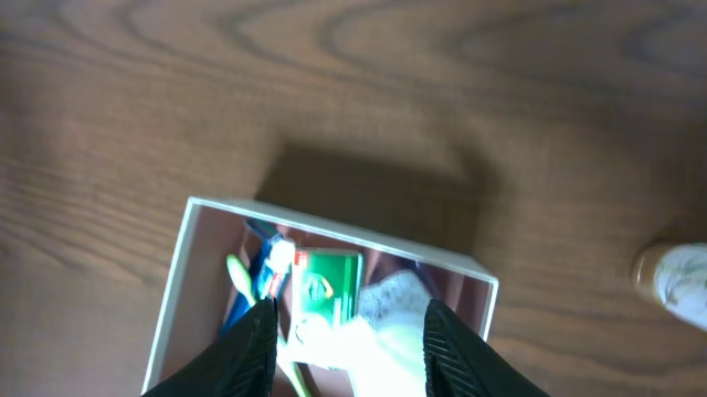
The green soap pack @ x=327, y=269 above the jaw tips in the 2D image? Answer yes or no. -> Yes.
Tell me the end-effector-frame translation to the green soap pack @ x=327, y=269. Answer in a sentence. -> In the end effector's own frame, reaching the green soap pack @ x=327, y=269 takes a move of 1.8 centimeters left, 9.3 centimeters down and 15.4 centimeters forward.
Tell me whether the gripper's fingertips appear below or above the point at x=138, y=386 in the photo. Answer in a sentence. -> In the photo, the gripper's fingertips are above the point at x=138, y=386.
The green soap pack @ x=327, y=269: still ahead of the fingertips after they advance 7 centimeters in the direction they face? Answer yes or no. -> yes
